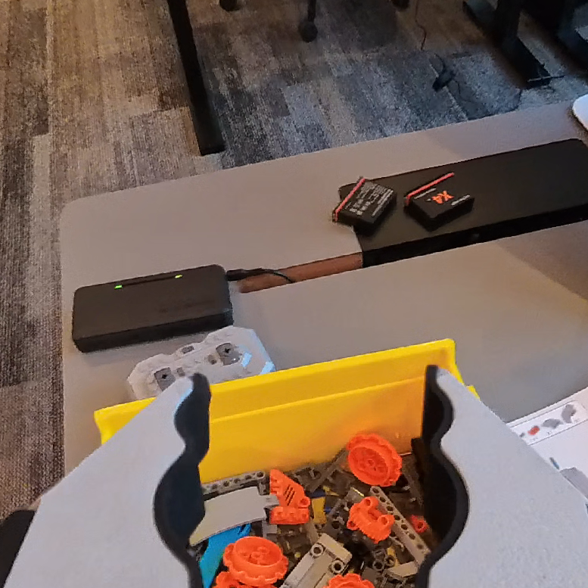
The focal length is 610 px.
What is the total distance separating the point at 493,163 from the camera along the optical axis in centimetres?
64.1

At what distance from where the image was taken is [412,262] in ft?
1.82

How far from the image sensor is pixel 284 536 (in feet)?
1.23

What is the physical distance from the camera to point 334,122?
2.04 metres

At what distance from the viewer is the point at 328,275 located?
1.886ft

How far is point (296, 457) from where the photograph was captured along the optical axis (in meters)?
0.40

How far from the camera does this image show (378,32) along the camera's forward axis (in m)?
2.39

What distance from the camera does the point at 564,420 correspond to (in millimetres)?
422

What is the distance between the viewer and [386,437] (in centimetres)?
40.2
